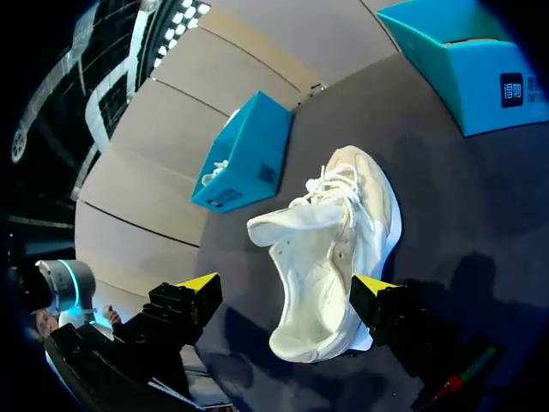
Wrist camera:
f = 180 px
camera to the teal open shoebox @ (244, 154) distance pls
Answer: 38.8cm.
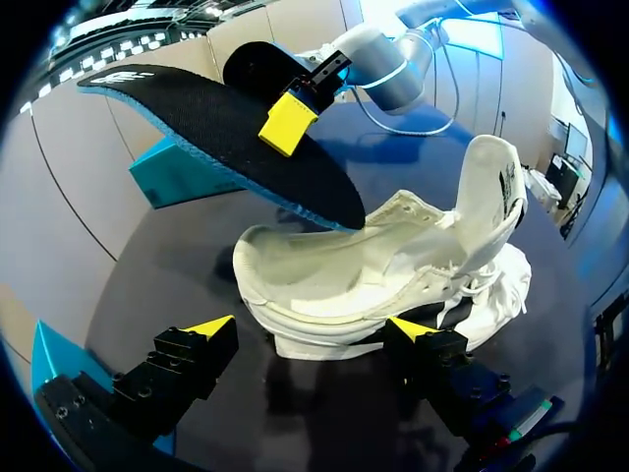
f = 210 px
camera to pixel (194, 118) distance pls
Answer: 6.8cm.
